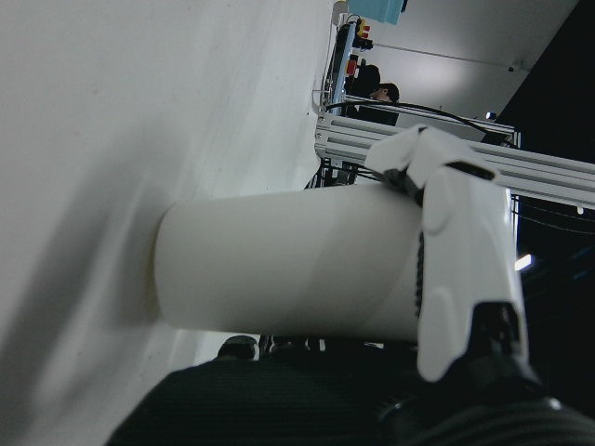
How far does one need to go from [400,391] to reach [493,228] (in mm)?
40

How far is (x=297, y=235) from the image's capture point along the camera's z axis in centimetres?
12.2

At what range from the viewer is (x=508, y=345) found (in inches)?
2.87

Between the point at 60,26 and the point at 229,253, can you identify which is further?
the point at 229,253

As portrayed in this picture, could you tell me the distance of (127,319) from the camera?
0.16 metres

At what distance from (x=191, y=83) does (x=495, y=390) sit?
15.5 cm

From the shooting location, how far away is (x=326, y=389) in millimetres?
87

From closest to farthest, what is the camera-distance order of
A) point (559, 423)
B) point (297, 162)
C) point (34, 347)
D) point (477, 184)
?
1. point (559, 423)
2. point (477, 184)
3. point (34, 347)
4. point (297, 162)

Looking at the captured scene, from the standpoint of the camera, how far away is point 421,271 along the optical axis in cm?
8.9

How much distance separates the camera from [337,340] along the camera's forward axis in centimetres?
12.6

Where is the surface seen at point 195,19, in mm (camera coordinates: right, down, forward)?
(-40, -80, 166)

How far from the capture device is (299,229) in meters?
0.12

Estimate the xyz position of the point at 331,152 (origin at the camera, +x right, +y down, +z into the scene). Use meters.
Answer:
(0.049, -0.110, 0.650)

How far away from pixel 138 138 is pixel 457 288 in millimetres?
110

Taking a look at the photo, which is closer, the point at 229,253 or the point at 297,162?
the point at 229,253

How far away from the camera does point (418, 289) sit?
8.8 centimetres

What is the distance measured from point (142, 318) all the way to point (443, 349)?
132 millimetres

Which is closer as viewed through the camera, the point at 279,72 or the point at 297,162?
the point at 279,72

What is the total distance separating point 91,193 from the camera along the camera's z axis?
0.398ft

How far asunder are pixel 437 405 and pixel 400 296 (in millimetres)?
43

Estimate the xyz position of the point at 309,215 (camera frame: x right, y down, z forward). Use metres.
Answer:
(0.003, -0.003, 0.125)

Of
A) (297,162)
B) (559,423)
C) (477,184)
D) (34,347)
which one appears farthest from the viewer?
(297,162)

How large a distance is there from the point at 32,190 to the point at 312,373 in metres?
0.07
